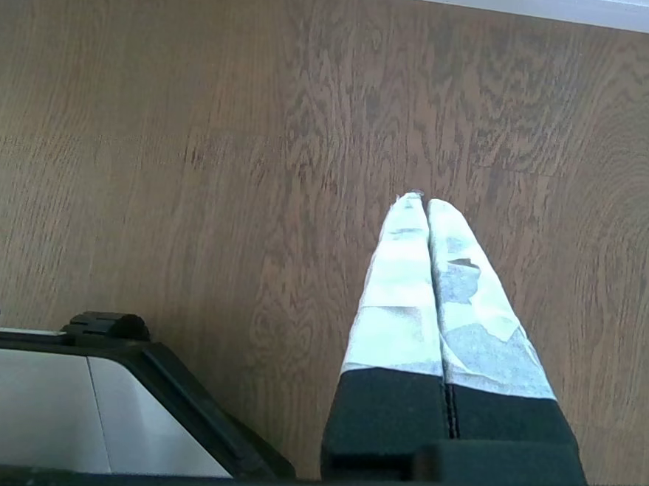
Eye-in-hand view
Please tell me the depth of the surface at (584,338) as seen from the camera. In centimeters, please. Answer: 62.5 centimeters
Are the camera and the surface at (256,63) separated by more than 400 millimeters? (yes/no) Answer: yes
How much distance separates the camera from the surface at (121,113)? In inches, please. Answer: 28.0 inches
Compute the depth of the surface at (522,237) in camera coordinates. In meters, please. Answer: 0.640 meters
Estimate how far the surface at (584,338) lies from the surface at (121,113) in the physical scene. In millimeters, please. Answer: 728 millimeters
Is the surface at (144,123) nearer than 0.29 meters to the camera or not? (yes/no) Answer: no
